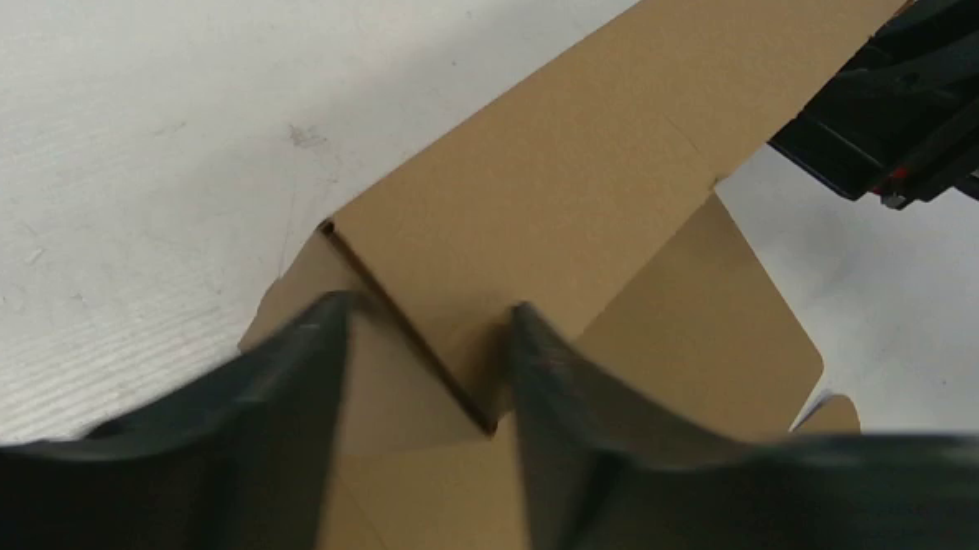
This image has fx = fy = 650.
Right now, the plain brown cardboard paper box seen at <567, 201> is 4.4 cm from the gripper tips.
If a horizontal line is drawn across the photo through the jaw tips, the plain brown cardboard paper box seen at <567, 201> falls above it.
